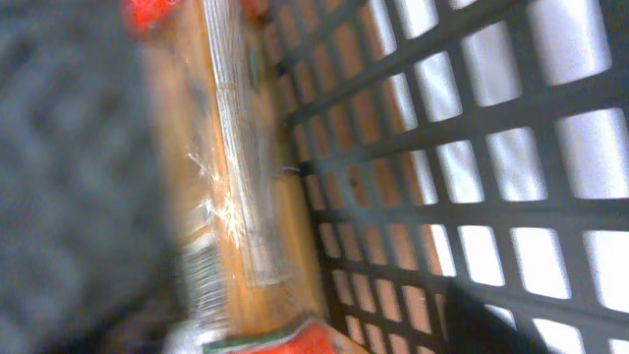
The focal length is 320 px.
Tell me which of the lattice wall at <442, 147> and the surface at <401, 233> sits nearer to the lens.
The lattice wall at <442, 147>
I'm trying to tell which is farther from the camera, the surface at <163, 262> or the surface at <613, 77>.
The surface at <163, 262>
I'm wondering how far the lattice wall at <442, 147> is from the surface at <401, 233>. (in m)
About 0.056 m
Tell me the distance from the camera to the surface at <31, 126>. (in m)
About 0.188 m
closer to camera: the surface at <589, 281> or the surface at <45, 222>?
The surface at <589, 281>
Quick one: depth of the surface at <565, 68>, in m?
About 0.095 m
